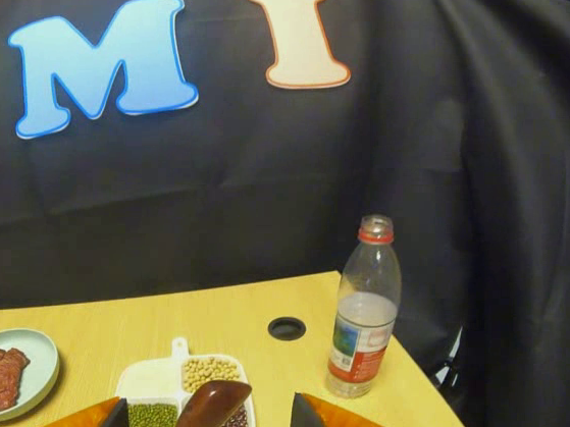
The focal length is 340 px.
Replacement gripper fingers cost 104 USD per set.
Are the camera and the pale green plate @ (42, 355) separated by more than 190 mm? True or false?
Answer:
true
how far away is point (229, 362) from the camera in this shot
Report lengths in millimeters.
Answer:
344
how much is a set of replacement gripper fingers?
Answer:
A set costs 104 USD.
Is it the case that point (302, 50) is closer to the camera than the point @ (207, 320)? True or false?
Answer:
false
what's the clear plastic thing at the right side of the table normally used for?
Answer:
It's a bottle, normally used for holding and pouring drinks.
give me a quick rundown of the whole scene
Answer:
A light wooden table stands in front of a black cloth backdrop with big cutout letters on it. On the table are a plate with what looks like meat, a white divided dish of beans, and an uncapped plastic bottle. Orange gripper fingers show at the bottom edge, with a glossy brown object between them.
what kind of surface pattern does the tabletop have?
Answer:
Light wood grain
What's the depth to point (75, 64) in millimeters?
Answer:
450
